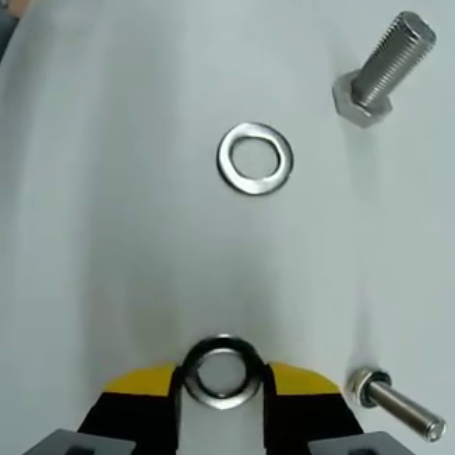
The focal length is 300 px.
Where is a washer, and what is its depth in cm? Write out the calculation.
Location: (249, 130)
Edges: (218, 159), (292, 159)
Size in pixels = 292 − 218 = 74 px
Actual size ≈ 3.5 cm
Depth = focal length × actual size ÷ size in pixels = 300 × 3.5 ÷ 74 = 14.2 cm
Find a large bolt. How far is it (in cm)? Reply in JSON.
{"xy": [360, 91], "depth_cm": 11.8}
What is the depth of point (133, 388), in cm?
8.3
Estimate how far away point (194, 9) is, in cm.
14.7
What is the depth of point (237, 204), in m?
0.13
